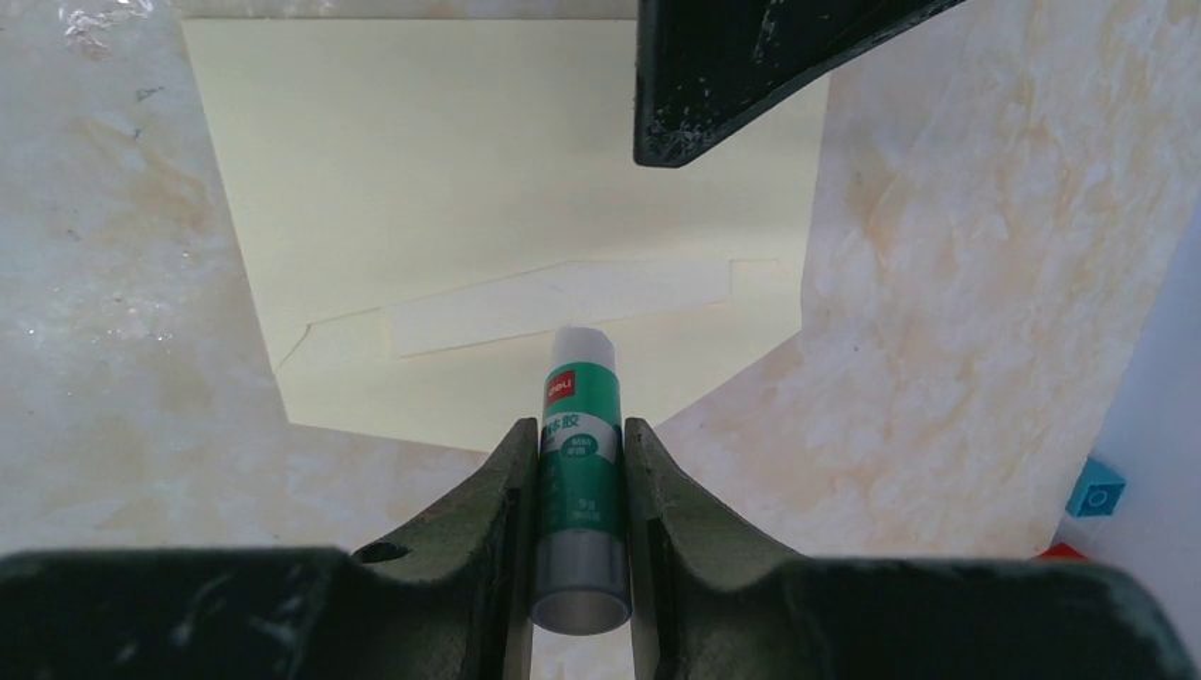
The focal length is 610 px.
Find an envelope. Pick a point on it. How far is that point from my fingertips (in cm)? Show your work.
Where the fingertips would meet: pixel (584, 429), depth ≈ 14.9 cm
Envelope: pixel (456, 223), depth ≈ 21.5 cm
Forward = object depth - fingertip depth = 21.5 - 14.9 = 6.6 cm
Right of the fingertips ≈ -4.7 cm
Down from the fingertips ≈ -6.3 cm
Total distance = √(forward² + right² + down²) = √(6.6² + (-4.7)² + (-6.3)²) = 10.3 cm
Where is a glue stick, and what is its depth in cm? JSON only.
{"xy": [581, 567], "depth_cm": 10.9}
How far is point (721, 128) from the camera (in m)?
0.13
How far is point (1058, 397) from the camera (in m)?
0.40
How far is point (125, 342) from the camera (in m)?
0.19
